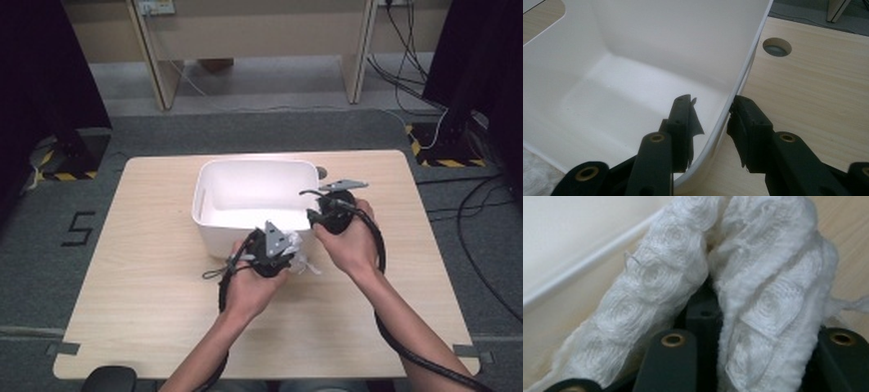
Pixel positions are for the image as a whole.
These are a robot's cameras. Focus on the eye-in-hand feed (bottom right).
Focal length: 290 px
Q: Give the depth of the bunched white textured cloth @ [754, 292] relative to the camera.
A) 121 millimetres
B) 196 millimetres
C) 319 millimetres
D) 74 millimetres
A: D
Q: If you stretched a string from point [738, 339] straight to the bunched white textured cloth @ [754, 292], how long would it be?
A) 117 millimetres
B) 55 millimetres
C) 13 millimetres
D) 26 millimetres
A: C
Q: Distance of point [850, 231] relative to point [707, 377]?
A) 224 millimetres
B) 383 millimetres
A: A
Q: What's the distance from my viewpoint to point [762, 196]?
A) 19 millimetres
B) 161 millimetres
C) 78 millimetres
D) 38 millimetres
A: C
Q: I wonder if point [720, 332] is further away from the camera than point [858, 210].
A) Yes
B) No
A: B
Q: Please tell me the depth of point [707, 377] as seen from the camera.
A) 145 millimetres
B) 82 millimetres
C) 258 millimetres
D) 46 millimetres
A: B
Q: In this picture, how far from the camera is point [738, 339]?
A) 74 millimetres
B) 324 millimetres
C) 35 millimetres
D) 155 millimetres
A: A
